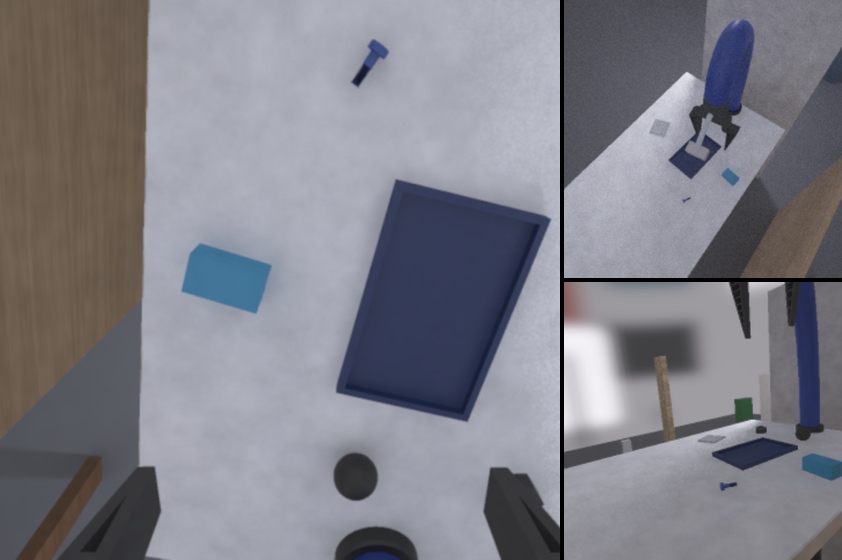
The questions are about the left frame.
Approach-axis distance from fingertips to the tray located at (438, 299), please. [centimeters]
Approx. 28.1 centimeters.
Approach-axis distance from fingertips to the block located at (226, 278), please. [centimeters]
Approx. 26.1 centimeters.
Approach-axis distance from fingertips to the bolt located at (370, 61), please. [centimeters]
Approx. 27.5 centimeters.
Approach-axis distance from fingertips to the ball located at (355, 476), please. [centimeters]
Approx. 25.0 centimeters.
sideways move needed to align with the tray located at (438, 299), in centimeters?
Probably 10.1 centimeters right.
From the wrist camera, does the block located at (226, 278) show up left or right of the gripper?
My answer: left.
